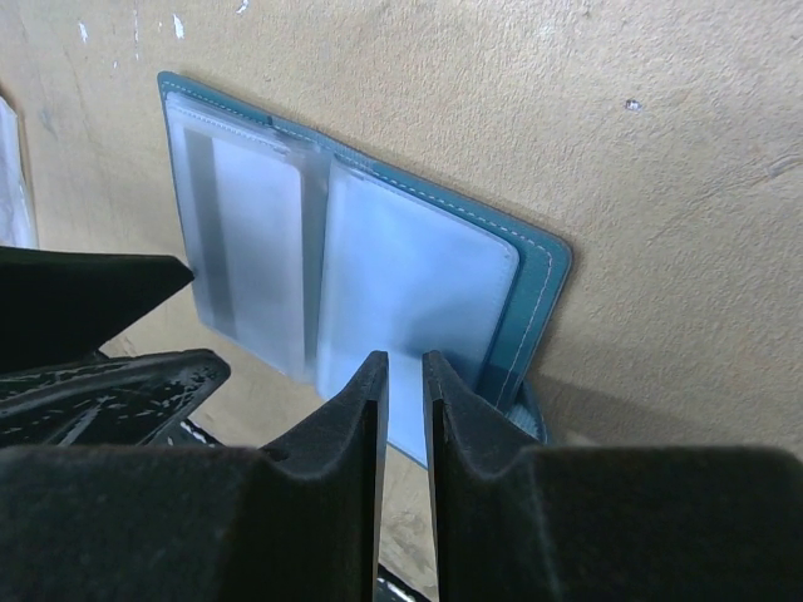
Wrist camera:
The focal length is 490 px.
the small blue bifold wallet at (330, 256) approach depth from the jaw tips - 3.1 centimetres
the small blue bifold wallet at (330, 256) sideways correction - 2.4 centimetres to the left
